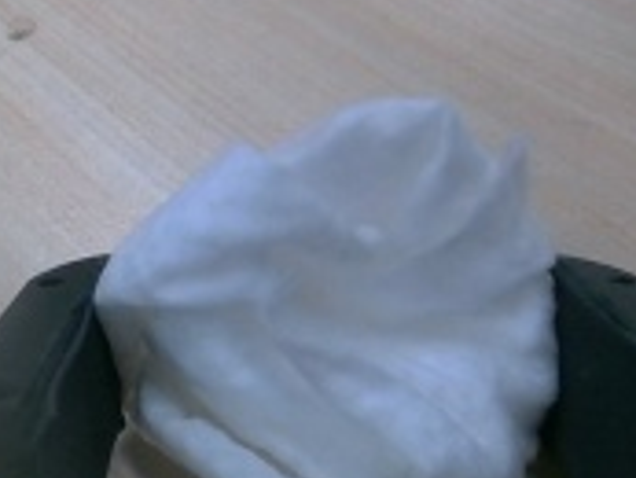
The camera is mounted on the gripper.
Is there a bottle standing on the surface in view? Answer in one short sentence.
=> No, there is no bottle in view.
Work out how far point (71,167) is from the camera's viewpoint. I need it in cm.
=> 14.0 centimeters
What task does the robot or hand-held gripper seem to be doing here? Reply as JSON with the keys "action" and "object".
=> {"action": "gripping", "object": "crumpled white material"}
From this vantage point, how far off is point (196,49), in cm?
=> 15.3 centimeters
What distance is the wad at pixel (343,336) from the camera at, in cm?
=> 8.7 centimeters
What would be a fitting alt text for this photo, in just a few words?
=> Crumpled white material between dark gripper fingers
